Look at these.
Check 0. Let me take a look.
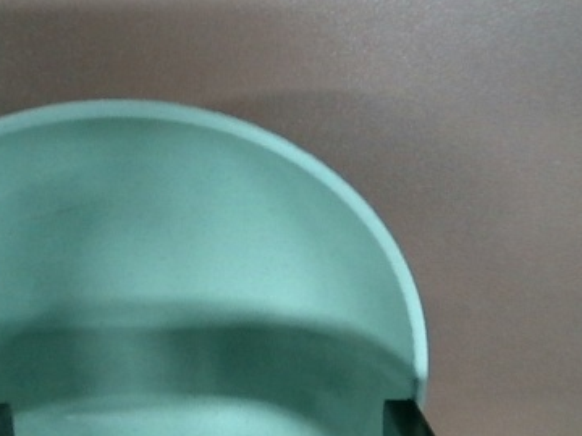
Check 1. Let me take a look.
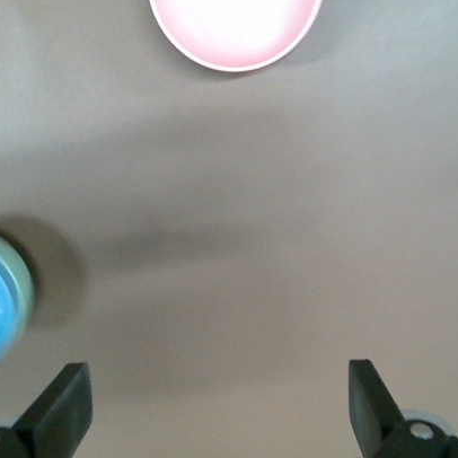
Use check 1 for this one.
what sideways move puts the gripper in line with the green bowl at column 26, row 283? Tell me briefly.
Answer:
It's 218 mm to the left.
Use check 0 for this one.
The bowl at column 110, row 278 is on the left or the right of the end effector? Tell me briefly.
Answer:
Looks like left.
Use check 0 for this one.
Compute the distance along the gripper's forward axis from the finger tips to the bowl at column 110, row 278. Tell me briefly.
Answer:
Close to 16 mm.
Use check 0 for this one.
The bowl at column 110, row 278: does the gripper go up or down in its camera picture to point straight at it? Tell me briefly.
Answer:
Up, in the image.
